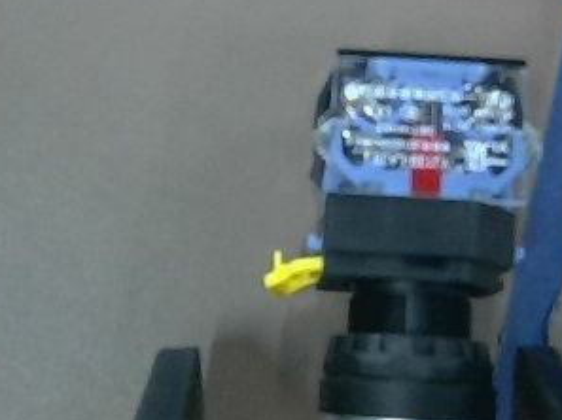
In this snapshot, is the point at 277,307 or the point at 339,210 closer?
the point at 339,210

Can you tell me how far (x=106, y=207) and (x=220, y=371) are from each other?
0.039 metres

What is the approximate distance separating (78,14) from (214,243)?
5.4 cm

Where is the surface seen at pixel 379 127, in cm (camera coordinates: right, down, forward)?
(1.6, -1.4, 14.6)

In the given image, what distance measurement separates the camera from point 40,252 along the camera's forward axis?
17.2 centimetres

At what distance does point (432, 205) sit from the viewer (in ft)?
0.471

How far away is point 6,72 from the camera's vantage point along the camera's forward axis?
0.578ft

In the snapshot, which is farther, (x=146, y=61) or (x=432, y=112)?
(x=146, y=61)

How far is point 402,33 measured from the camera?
0.582 ft

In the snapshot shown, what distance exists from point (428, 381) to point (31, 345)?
0.252 ft

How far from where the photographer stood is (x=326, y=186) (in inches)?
6.03

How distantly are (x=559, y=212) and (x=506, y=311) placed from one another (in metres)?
0.022

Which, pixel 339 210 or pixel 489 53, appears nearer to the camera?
pixel 339 210

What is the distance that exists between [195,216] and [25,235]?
33mm

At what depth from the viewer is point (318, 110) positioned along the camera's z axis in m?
0.155

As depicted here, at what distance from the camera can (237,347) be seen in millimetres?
170

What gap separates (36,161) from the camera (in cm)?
17.4

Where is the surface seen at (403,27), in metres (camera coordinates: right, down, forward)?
(0.025, -0.037, 0.177)

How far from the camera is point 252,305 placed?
0.561ft

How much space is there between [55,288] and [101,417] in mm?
26

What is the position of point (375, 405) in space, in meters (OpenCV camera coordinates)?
(0.015, 0.031, 0.139)
